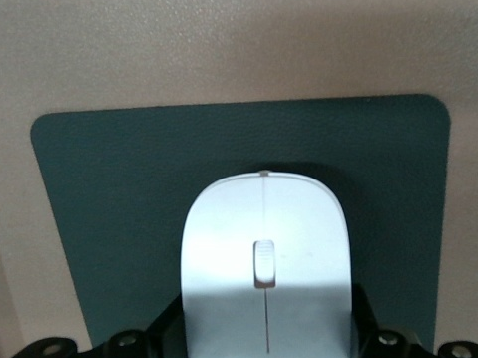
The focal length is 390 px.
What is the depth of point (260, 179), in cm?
12.7
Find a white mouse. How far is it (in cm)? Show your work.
Location: (266, 279)
Edge pixels: (182, 287), (350, 287)
Size in pixels = 350 - 182 = 168 px
Actual size ≈ 5.5 cm
Depth = focal length · actual size / size in pixels = 390 · 5.5 / 168 = 12.8 cm
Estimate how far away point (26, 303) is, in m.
0.183
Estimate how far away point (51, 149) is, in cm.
15.6
